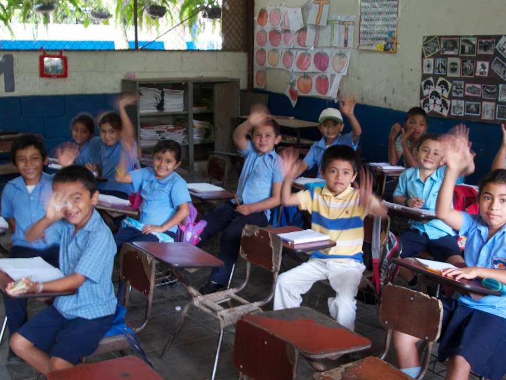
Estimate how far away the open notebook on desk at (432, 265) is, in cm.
294.1
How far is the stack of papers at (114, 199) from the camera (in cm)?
430.9
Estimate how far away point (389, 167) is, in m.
5.50
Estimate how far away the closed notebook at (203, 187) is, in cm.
472.3
